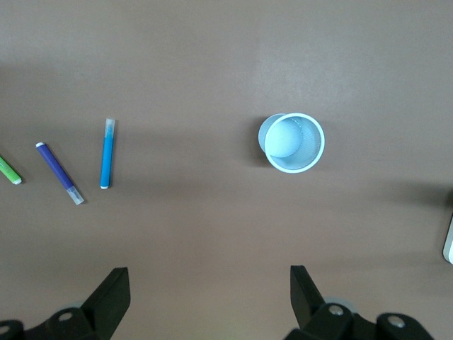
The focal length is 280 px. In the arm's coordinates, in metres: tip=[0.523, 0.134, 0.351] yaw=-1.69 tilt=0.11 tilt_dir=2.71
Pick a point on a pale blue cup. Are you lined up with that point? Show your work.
Pale blue cup: at (291, 139)
Where the gripper would land: (226, 161)
Offset right in the image ≈ 0.118 m
Offset up in the image ≈ 0.039 m
Image right, in the arm's axes = (cos(yaw), sin(yaw)) = (cos(-1.69), sin(-1.69)) = (-0.119, -0.993)
Image up, in the arm's axes = (-sin(yaw), cos(yaw)) = (0.993, -0.119)
Move = offset right × image right + offset up × image up = 0.118 × (-0.119, -0.993) + 0.039 × (0.993, -0.119) = (0.025, -0.122) m
Goal = tip + move = (0.523, 0.134) + (0.025, -0.122) = (0.548, 0.012) m
Length of the move = √(0.025² + (-0.122)²) = 0.125 m
Lined up (within 0.02 m)? 0.125 ≥ 0.02, so no
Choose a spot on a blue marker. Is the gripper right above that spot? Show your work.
Blue marker: at (107, 152)
Where the gripper would land: (226, 161)
Offset right in the image ≈ -0.217 m
Offset up in the image ≈ 0.020 m
Image right, in the arm's axes = (cos(yaw), sin(yaw)) = (cos(-1.69), sin(-1.69)) = (-0.119, -0.993)
Image up, in the arm's axes = (-sin(yaw), cos(yaw)) = (0.993, -0.119)
Move = offset right × image right + offset up × image up = -0.217 × (-0.119, -0.993) + 0.020 × (0.993, -0.119) = (0.046, 0.213) m
Goal = tip + move = (0.523, 0.134) + (0.046, 0.213) = (0.569, 0.347) m
Length of the move = √(0.046² + 0.213²) = 0.218 m
Lined up (within 0.02 m)? 0.218 ≥ 0.02, so no
